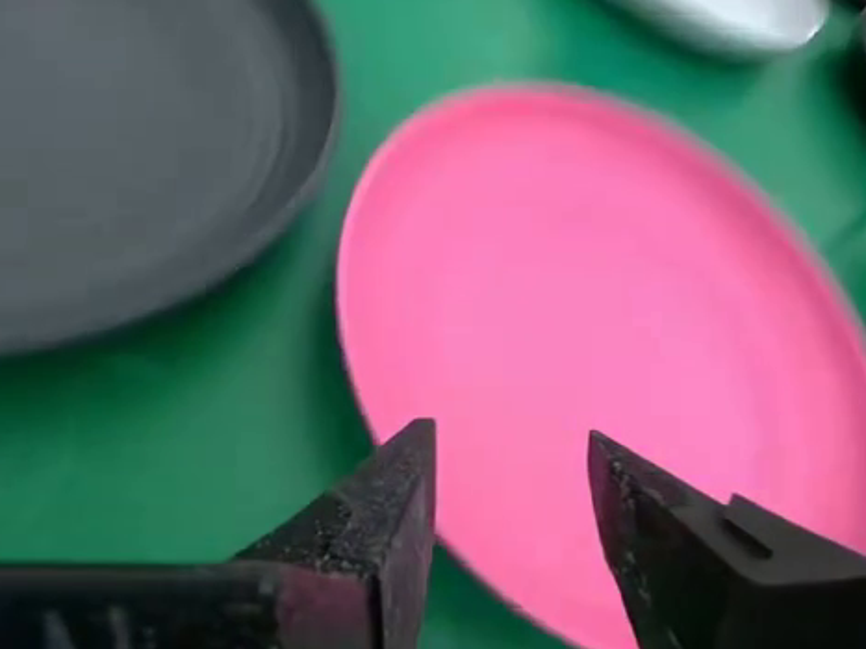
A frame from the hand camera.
In the plane normal to the approach direction, the tool must move to align with the black plate at x=91, y=136 by 0.111 metres to the left and 0.049 metres up.
Distance from the fingertips to the hot pink plate at x=585, y=290: 0.110 metres.
Along the tool axis, the black plate at x=91, y=136 sits beyond the tool tip by 0.083 metres.
